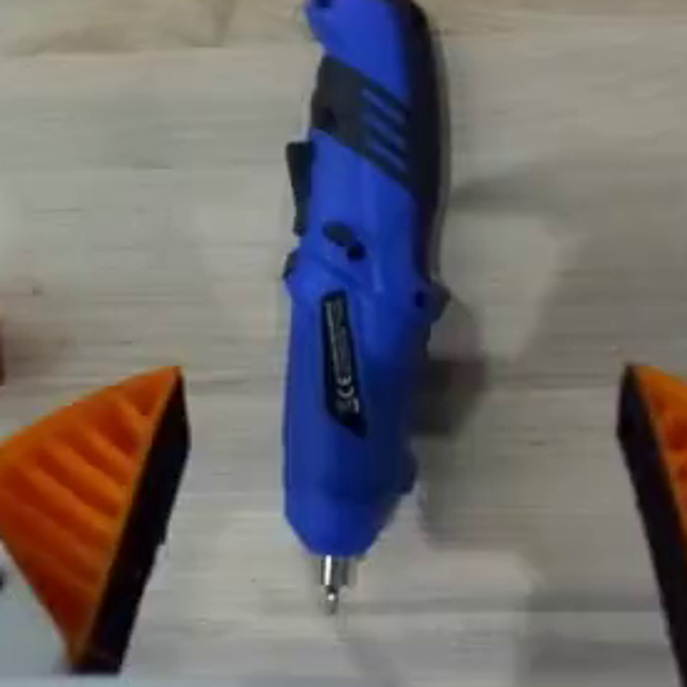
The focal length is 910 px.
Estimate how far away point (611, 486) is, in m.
0.35
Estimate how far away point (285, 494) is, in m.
0.33
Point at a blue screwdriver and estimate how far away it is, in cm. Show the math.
Location: (367, 294)
Endpoints: (292, 299), (446, 299)
Apparent size = 446 - 292 = 154 px
True size ≈ 5.6 cm
Distance = focal length × true size / apparent size = 910 × 5.6 / 154 = 33.1 cm
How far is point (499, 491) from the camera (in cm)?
35.9
